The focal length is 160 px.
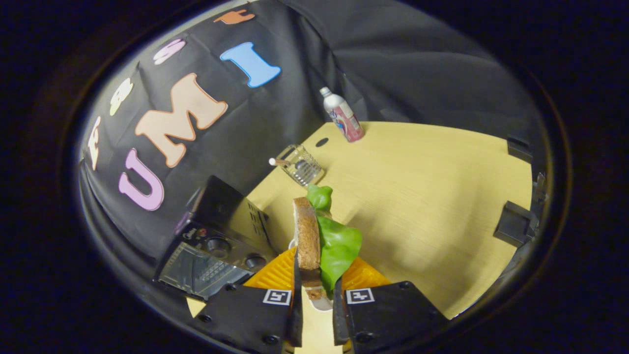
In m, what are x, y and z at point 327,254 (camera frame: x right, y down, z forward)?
(0.006, 0.053, 0.096)

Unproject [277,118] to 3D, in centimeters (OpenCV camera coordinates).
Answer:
(-17.3, -31.8, 62.4)

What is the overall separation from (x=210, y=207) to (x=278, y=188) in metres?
0.28

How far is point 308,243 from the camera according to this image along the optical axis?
10.1 centimetres

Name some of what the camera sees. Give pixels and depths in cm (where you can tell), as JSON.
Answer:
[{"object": "sandwich", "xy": [314, 236]}, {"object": "clear glass holder", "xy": [300, 164]}, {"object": "pink-labelled bottle", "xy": [343, 115], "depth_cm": 37.7}, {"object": "black toaster oven", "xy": [216, 241], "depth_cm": 17.0}, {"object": "wooden table", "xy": [432, 196], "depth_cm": 21.9}]

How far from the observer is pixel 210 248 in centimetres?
16.5

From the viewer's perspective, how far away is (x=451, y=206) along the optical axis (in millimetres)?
188

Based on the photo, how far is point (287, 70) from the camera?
1.763ft

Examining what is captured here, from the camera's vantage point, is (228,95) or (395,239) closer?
(395,239)

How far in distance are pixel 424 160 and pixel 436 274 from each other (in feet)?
0.82

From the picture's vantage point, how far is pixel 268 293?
2.37 inches

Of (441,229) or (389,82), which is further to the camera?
(389,82)

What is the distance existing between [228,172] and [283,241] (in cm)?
46.9

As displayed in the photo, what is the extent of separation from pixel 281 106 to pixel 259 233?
591 mm

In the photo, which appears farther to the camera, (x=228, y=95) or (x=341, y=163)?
(x=228, y=95)

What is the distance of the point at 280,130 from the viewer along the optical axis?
0.65 m

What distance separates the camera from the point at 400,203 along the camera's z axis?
24.3 centimetres

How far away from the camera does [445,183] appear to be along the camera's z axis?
0.717ft
